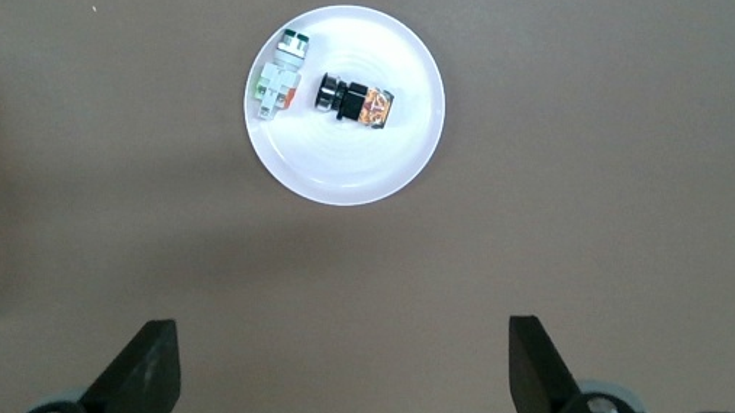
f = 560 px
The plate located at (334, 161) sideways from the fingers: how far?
3.0 cm to the left.
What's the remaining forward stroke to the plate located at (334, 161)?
37.2 cm.
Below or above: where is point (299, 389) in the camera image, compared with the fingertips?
Below.
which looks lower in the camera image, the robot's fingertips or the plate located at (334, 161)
The robot's fingertips.
